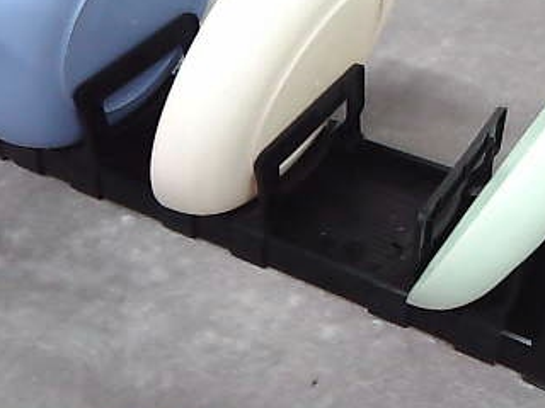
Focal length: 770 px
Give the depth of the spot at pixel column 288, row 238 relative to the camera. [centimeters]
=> About 43.9 cm
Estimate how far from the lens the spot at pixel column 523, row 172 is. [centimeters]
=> About 26.8 cm
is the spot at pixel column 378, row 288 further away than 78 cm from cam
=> No
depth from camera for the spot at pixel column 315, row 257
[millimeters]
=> About 417 mm
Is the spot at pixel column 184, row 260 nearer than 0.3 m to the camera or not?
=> No
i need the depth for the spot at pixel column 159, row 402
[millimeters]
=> About 385 mm
